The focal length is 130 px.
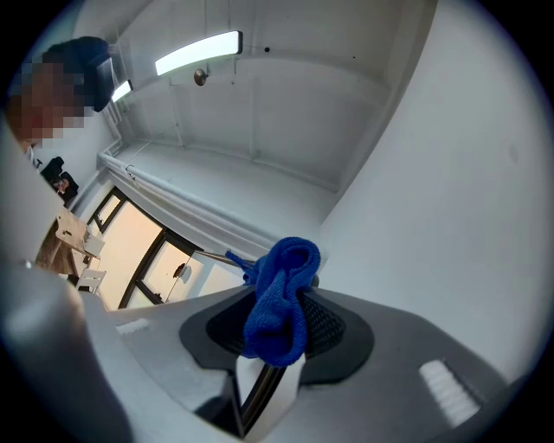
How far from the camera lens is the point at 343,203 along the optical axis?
98.0cm

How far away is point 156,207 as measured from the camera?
152.6cm

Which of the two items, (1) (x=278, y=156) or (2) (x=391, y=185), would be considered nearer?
(2) (x=391, y=185)

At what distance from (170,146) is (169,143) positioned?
133 millimetres

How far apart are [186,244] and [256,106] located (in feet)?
6.468

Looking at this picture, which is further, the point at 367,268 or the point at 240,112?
the point at 240,112

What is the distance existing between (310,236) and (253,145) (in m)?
1.492

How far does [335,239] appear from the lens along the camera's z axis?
86.6cm

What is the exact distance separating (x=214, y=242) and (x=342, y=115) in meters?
1.977

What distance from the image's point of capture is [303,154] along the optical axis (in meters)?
1.608

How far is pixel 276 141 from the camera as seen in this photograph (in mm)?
1596

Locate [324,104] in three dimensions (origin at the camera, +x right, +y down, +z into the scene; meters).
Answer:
(0.497, -1.237, 1.063)

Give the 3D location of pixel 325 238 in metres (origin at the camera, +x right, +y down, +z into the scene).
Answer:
(0.421, 0.143, 1.085)

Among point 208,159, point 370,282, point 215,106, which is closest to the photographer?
point 370,282

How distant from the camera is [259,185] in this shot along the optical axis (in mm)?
1606

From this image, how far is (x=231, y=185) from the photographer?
1591 millimetres

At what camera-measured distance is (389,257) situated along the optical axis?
32.2cm

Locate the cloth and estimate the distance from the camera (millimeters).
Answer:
(281, 302), 85 millimeters
